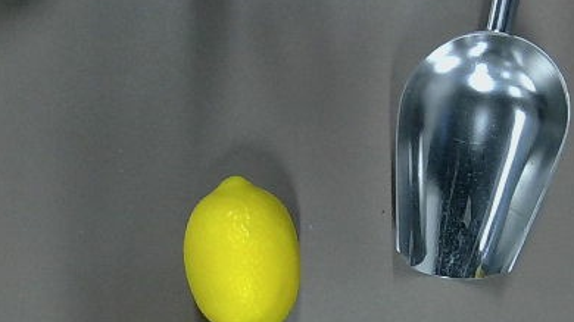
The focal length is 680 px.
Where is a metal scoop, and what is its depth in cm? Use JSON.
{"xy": [482, 125], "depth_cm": 39.0}
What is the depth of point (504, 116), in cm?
38.8
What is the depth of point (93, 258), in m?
0.416
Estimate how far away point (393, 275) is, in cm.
42.1
